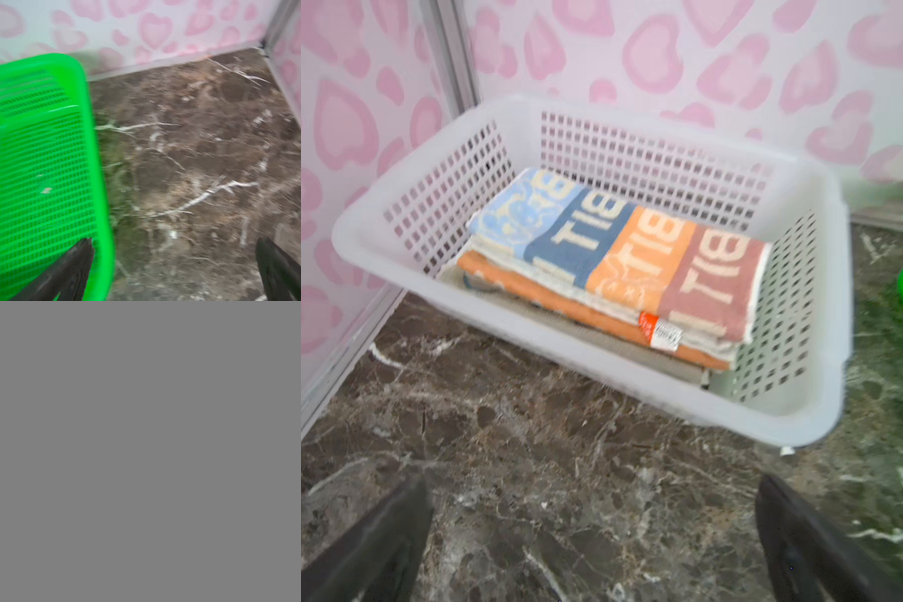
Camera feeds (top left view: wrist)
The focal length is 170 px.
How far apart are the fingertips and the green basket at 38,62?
36.1 centimeters.

